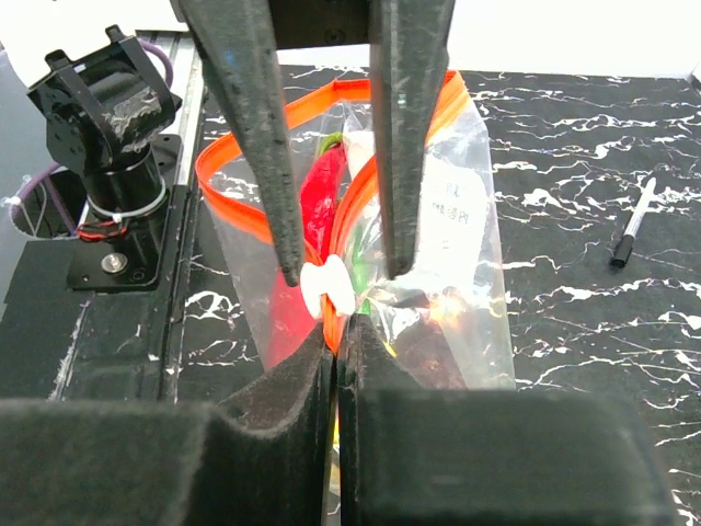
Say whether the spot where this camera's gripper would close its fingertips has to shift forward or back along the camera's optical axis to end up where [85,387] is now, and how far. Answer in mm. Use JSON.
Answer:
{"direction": "forward", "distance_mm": 187}

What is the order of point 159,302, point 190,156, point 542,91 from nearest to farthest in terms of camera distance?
point 159,302 < point 190,156 < point 542,91

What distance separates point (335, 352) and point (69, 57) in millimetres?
312

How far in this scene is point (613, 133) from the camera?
0.593m

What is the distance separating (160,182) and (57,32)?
0.457 feet

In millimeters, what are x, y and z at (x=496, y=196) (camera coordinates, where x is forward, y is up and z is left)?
(497, 70, -155)

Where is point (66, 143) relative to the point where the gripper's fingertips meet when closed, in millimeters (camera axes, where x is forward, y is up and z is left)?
(197, 105, 201)

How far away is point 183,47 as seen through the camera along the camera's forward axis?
2.064 feet

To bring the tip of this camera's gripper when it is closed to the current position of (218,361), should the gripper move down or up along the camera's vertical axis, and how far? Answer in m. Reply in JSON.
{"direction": "down", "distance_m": 0.054}

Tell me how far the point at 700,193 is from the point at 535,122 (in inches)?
8.15

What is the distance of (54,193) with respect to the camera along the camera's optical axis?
448 mm

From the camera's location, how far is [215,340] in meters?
0.365

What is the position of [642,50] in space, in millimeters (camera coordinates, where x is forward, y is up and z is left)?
(693, 318, -438)

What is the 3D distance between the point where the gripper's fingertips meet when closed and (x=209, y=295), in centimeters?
26.6

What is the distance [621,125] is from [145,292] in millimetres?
600

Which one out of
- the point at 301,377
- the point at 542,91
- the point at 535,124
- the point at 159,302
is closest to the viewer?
the point at 301,377

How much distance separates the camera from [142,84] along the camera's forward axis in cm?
34.8

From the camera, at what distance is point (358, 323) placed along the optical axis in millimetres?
128

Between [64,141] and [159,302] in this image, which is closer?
[64,141]

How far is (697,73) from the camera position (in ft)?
2.372

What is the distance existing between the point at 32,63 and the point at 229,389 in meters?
0.254

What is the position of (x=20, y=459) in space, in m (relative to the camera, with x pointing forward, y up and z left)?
(0.031, -0.013, 0.022)

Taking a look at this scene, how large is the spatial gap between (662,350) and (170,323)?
0.408 meters

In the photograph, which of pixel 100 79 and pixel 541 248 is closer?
pixel 100 79

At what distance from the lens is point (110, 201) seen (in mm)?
401

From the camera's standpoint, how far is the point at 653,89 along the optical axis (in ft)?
2.217

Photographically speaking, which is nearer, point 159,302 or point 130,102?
point 130,102
